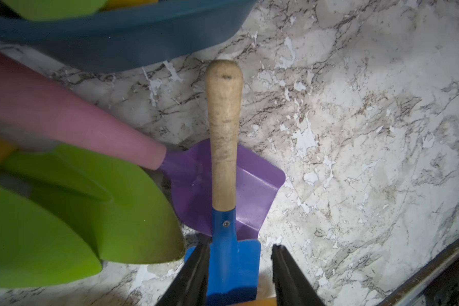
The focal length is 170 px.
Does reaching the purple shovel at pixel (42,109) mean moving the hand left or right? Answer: left
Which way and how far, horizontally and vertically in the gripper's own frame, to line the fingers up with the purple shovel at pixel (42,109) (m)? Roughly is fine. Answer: left: 0.08; up: 0.07
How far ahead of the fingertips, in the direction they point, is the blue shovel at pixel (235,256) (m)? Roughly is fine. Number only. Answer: 0.03
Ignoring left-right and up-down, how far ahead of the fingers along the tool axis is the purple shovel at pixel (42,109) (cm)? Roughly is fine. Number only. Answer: 1
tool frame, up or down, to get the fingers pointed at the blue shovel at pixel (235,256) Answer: down
